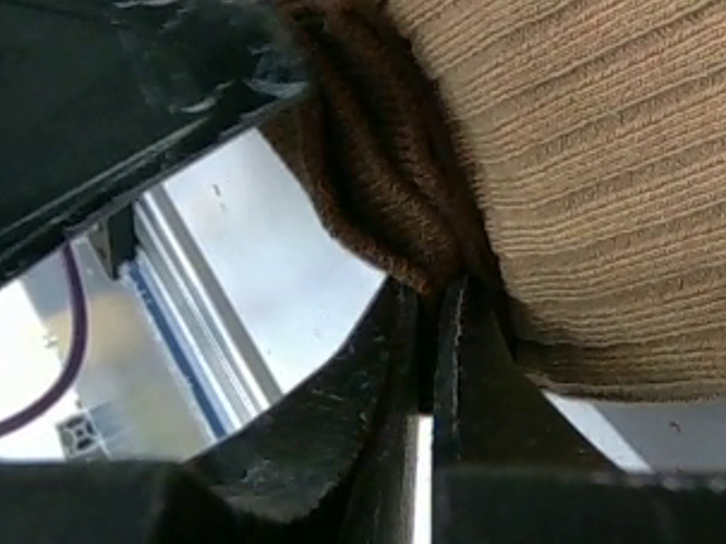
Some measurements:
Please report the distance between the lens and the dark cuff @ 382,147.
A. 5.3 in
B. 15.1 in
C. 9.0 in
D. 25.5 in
A. 5.3 in
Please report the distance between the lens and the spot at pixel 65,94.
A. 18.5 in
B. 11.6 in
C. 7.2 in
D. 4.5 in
D. 4.5 in
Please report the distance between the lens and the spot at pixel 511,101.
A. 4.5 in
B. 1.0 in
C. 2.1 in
A. 4.5 in
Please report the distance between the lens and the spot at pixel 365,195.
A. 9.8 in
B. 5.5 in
B. 5.5 in
